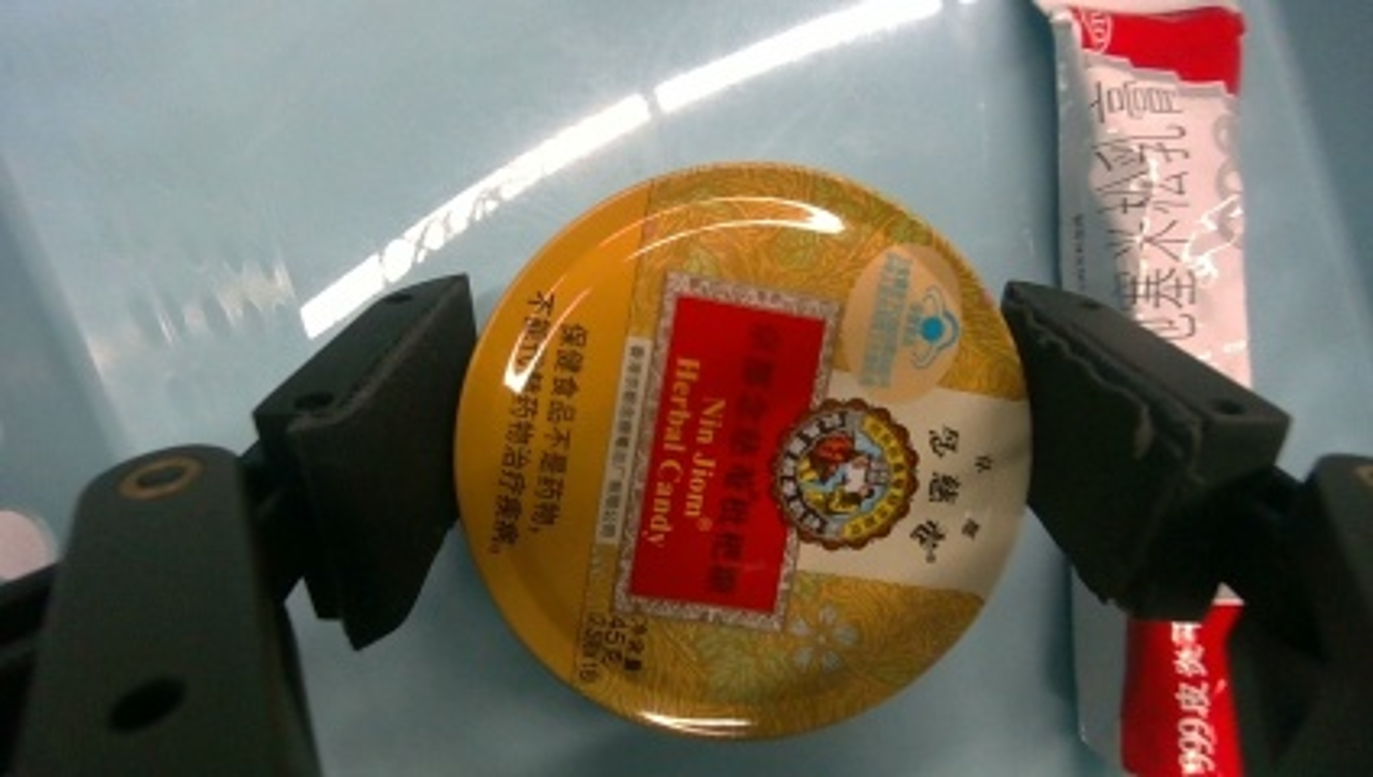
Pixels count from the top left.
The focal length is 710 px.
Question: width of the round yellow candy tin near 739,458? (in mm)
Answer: Around 61 mm across.

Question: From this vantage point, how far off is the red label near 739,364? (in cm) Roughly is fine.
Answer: It's 7 cm away.

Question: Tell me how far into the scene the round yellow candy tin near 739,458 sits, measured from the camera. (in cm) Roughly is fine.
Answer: 7 cm, roughly.

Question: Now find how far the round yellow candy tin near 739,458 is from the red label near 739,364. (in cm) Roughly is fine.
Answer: roughly 1 cm

